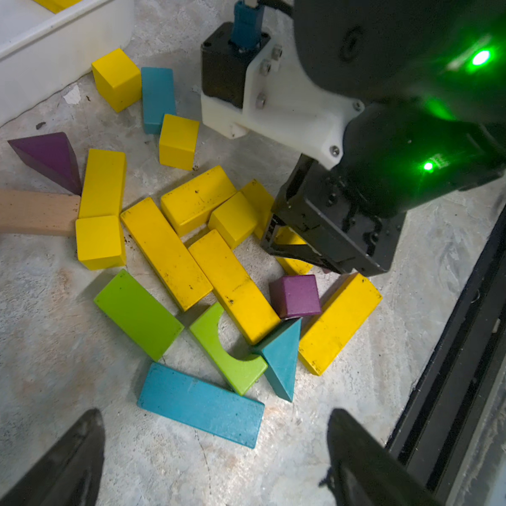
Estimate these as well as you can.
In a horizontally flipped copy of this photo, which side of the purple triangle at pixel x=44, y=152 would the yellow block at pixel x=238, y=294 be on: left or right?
left

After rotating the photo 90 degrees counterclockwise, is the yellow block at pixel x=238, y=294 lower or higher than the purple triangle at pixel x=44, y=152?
higher

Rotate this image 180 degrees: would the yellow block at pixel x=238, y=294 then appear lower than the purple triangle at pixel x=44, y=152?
no

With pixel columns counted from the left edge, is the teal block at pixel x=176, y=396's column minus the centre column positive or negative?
negative

